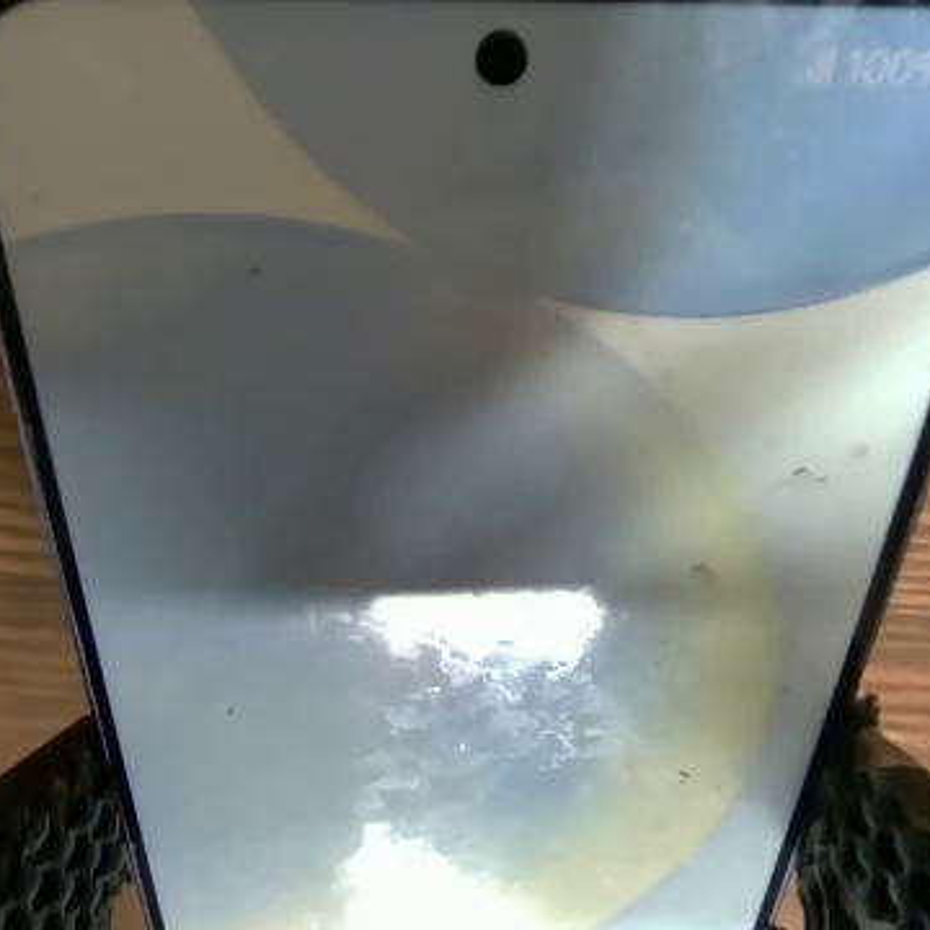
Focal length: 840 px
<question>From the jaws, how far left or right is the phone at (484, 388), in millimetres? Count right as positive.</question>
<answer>+5</answer>
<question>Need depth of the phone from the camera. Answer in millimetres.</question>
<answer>67</answer>
